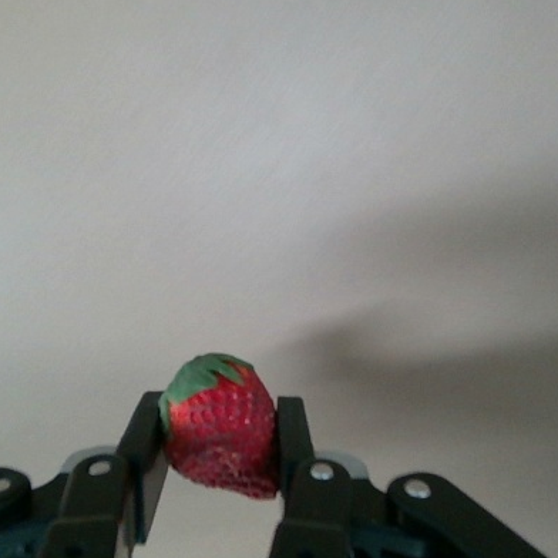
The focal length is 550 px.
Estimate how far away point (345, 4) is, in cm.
21.1
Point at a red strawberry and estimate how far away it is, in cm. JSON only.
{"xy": [219, 424], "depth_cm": 13.9}
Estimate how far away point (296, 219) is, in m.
0.225
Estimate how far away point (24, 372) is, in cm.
27.2
